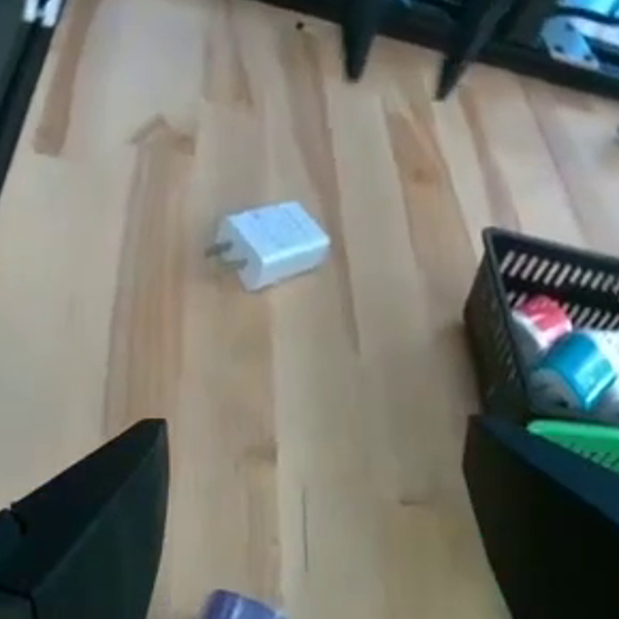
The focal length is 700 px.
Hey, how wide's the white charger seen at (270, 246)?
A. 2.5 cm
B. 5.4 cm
B
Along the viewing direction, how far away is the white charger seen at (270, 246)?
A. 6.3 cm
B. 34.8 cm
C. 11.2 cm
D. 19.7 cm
B
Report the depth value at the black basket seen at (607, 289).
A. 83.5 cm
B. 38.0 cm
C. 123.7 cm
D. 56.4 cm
B
